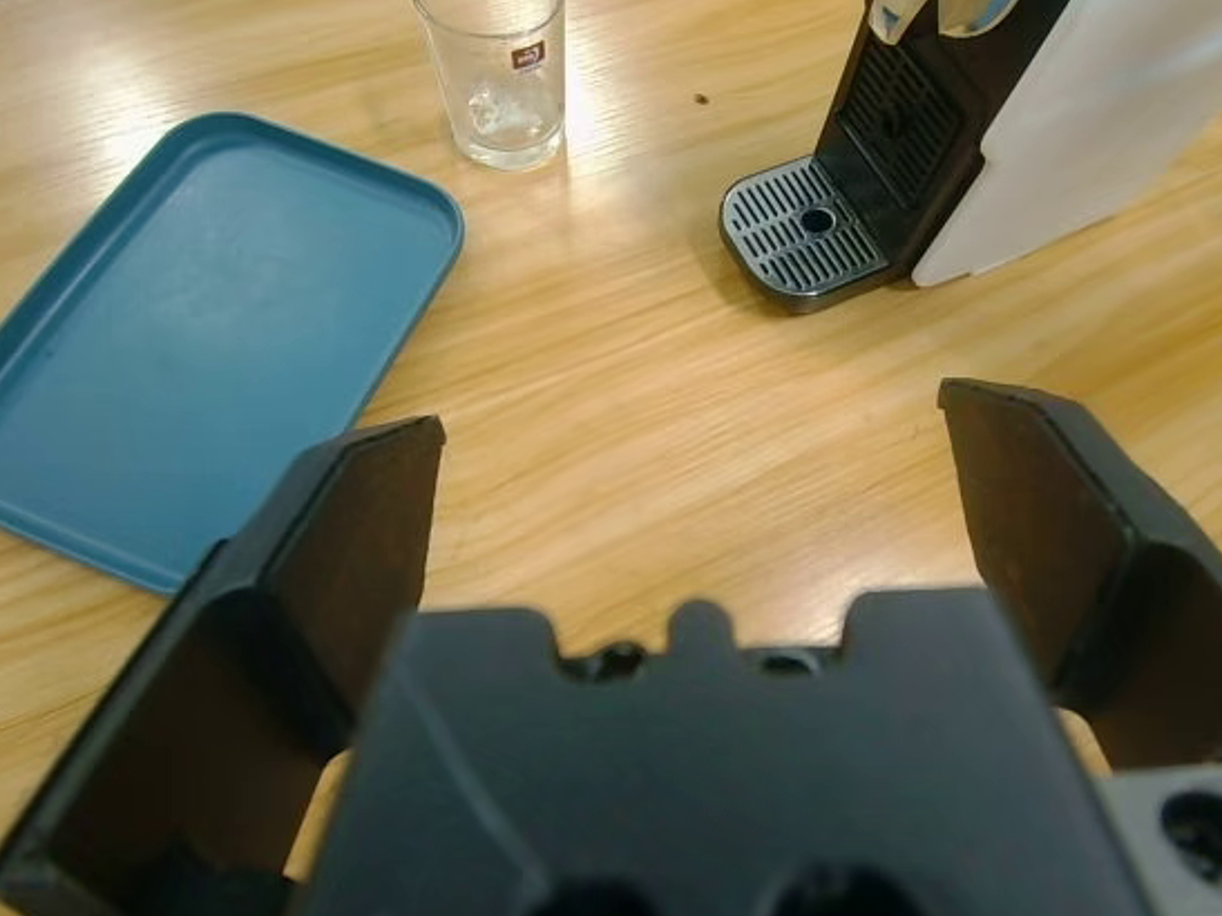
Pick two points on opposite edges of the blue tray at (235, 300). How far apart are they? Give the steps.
Real span ≈ 24.0 cm
Opposite edges: (36, 540), (358, 157)
Span in the image = √((358 − 36)² + (540 − 157)²) = 500 px
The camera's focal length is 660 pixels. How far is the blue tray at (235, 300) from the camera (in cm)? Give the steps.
Distance from the camera = focal length × real span / span in the image = 660 × 24.0 / 500 = 31.7 cm
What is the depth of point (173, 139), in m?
0.350
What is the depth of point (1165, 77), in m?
0.288
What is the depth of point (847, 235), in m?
0.365
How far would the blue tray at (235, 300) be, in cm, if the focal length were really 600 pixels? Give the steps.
Distance from the camera = focal length × real span / span in the image = 600 × 24.0 / 500 = 28.8 cm
